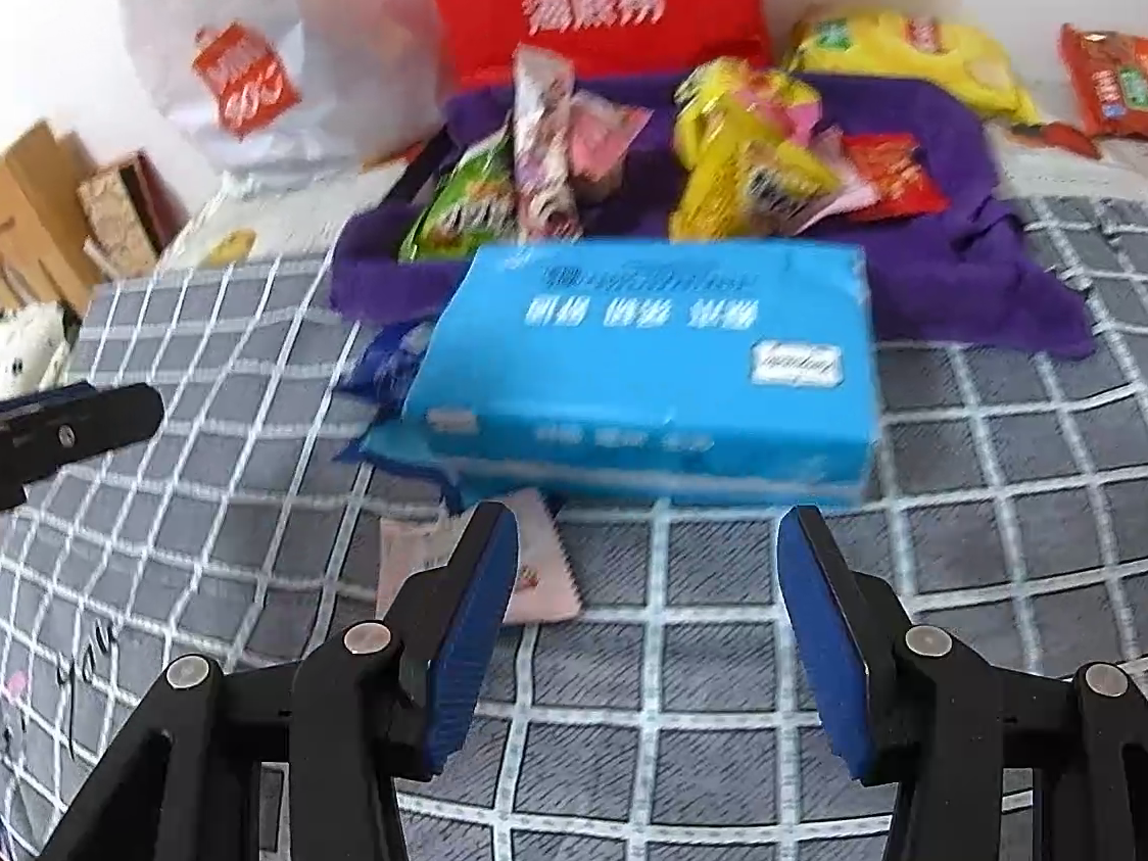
Of the statements the yellow snack packet at (881, 43) is nearer or the blue tissue pack is nearer, regarding closeness to the lens, which one holds?
A) the yellow snack packet is nearer
B) the blue tissue pack is nearer
B) the blue tissue pack is nearer
First claim: the yellow snack packet at (881, 43) is not nearer the camera than the blue tissue pack. Second claim: the blue tissue pack is not nearer the camera than the yellow snack packet at (881, 43). Which is accurate, the first claim or the second claim?
A) the second claim
B) the first claim
B) the first claim
Which of the two gets the smaller horizontal pixel coordinate, the yellow snack packet at (881, 43) or the blue tissue pack?
A) the yellow snack packet
B) the blue tissue pack
B) the blue tissue pack
Sliding the yellow snack packet at (881, 43) away from the blue tissue pack? Push it left or right, as the camera sees it?
A) right
B) left
A) right
